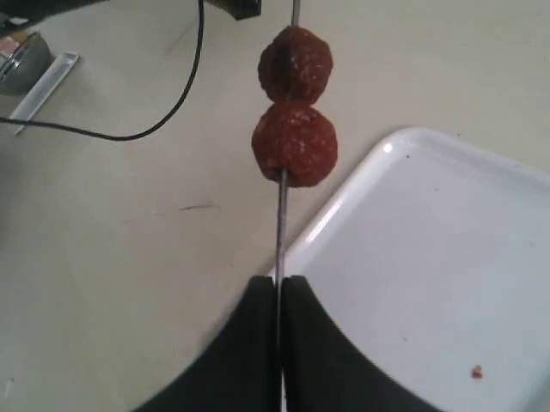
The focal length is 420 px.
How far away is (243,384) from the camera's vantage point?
0.222 feet

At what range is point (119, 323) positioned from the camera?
42.4 centimetres

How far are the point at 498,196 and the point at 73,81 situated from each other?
3.107ft

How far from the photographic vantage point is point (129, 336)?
1.329 feet

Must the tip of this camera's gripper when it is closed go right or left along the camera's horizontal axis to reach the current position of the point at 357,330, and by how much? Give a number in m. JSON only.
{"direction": "right", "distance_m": 0.052}

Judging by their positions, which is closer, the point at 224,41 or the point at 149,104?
the point at 224,41

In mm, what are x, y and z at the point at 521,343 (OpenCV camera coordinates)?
(126, 80, 219)

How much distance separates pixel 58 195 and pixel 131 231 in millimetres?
255

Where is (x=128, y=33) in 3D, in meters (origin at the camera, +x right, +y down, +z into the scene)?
(-0.309, -0.328, 0.906)

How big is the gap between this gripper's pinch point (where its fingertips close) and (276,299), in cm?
1.9

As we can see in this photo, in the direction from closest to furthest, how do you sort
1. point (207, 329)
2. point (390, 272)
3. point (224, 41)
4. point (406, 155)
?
point (390, 272) → point (406, 155) → point (207, 329) → point (224, 41)

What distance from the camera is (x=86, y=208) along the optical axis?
0.599 m

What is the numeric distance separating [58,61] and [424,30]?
105.1cm

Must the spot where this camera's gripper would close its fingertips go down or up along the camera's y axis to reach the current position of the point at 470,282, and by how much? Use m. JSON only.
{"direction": "down", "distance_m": 0.021}

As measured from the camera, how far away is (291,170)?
0.114 m

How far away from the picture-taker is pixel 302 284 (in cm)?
10.9

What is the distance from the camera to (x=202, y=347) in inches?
13.60

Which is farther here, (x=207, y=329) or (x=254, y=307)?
(x=207, y=329)

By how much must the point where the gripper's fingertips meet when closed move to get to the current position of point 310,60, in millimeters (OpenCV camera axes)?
(9, -70, 0)

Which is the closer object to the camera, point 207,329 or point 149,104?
point 207,329

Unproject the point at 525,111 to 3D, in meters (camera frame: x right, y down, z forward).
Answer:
(0.168, -0.052, 0.286)

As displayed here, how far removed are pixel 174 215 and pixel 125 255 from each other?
75 millimetres

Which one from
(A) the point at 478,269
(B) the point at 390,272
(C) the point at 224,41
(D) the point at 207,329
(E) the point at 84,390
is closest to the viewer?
(A) the point at 478,269

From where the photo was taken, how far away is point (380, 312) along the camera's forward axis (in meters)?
0.270

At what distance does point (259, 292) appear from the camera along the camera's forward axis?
10.3cm

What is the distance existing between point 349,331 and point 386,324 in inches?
1.00

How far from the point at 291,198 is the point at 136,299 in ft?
0.636
